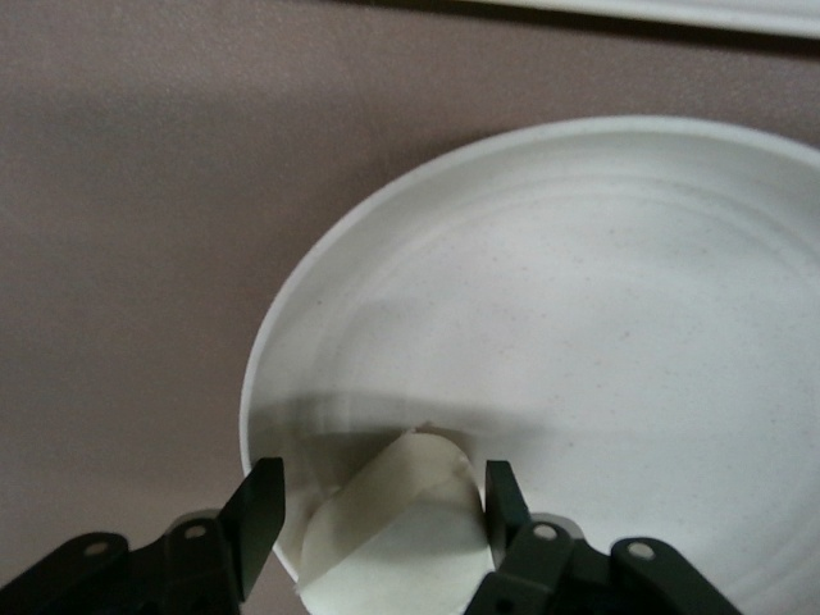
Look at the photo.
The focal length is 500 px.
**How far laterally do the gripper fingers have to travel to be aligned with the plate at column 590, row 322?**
6.1 centimeters to the right or so.

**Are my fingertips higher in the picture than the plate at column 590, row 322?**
No.

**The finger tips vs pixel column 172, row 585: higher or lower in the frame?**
The finger tips are higher in the frame.

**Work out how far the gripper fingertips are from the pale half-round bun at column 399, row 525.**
Around 3.3 centimeters to the pale half-round bun at column 399, row 525.

